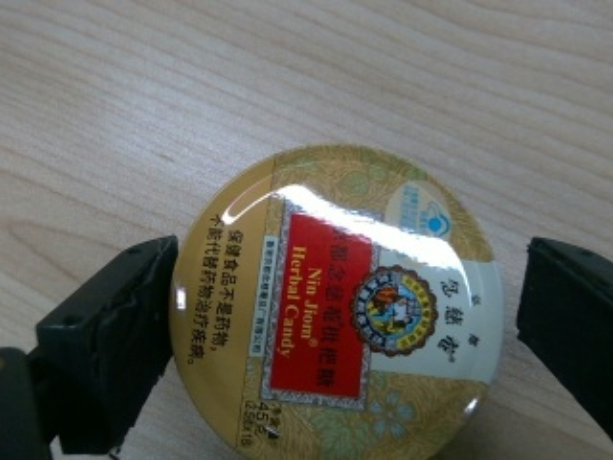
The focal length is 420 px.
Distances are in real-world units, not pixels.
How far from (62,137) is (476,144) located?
11.8 cm

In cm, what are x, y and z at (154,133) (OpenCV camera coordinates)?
(-4.3, -2.7, 11.7)

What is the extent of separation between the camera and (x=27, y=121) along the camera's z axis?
116mm

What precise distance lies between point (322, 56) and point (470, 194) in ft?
0.194

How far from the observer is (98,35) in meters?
0.121

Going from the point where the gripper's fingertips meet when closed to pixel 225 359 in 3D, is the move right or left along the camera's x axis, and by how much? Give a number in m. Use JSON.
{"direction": "left", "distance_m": 0.027}

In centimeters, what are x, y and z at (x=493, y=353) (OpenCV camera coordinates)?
(3.7, 2.5, 8.2)

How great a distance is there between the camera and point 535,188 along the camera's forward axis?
0.119m

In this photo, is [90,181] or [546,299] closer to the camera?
[546,299]

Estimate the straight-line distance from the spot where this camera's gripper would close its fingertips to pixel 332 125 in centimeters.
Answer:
3.9

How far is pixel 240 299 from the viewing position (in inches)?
3.30

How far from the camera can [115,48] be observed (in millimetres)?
121

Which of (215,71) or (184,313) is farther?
(215,71)

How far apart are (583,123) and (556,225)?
0.109ft

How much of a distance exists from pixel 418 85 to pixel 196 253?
0.274ft

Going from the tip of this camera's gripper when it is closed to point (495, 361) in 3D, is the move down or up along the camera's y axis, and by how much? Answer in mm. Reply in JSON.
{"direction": "down", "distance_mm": 18}

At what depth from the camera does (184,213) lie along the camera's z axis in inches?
4.48

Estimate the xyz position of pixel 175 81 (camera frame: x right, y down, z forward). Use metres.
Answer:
(-0.038, -0.043, 0.120)

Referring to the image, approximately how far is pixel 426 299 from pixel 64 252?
9.3 cm

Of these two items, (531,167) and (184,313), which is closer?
(184,313)

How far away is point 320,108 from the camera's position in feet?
0.395

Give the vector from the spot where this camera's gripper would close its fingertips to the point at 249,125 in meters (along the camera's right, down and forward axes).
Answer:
(-0.027, -0.038, 0.007)

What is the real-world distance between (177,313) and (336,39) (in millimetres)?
94

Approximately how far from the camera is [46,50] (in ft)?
0.393

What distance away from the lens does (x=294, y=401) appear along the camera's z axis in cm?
8.0
